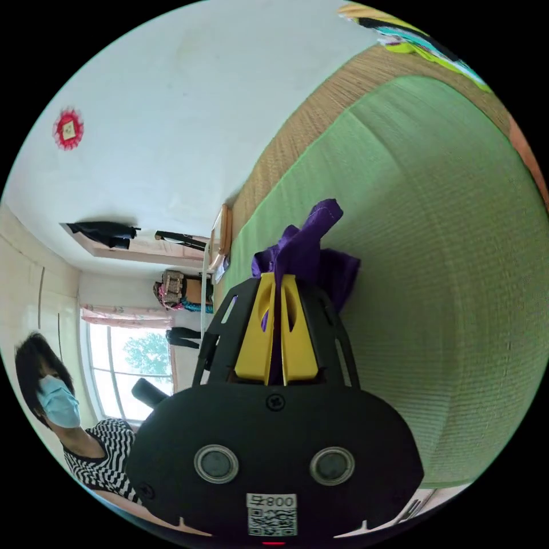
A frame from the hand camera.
| farther item, the surface at (241, 241) vs the surface at (314, 150) | surface at (241, 241) |
| the surface at (388, 195) observed depth (millimetres) | 239 |
| the surface at (365, 327) distance to camera (millimetres) | 274 |
| sensor-to-surface at (147, 178) distance (millimetres) | 761 |
